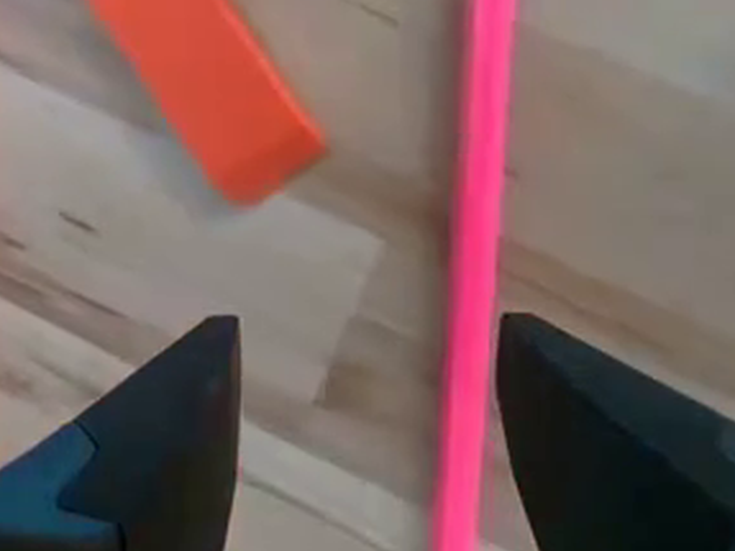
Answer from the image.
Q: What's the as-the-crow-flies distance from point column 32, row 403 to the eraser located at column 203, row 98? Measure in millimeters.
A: ~74mm.
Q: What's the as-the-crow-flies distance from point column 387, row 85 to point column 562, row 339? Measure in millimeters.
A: ~63mm.
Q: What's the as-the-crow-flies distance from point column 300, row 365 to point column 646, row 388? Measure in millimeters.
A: ~82mm.
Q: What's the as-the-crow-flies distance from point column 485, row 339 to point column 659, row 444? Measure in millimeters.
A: ~76mm.
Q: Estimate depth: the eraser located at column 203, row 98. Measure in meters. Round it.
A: ~0.15m.
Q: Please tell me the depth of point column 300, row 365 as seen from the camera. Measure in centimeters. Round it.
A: ~16cm.
